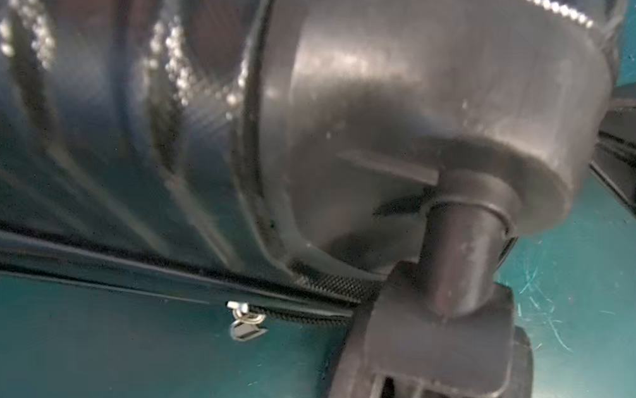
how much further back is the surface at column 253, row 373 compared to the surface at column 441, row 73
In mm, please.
199 mm
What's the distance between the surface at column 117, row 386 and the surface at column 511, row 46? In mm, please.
278 mm
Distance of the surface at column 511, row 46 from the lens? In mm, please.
66 mm
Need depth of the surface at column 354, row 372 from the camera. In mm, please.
84 mm
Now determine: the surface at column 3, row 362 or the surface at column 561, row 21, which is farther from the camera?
The surface at column 3, row 362
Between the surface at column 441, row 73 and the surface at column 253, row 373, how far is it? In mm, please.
239 mm
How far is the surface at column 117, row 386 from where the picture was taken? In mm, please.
270 mm
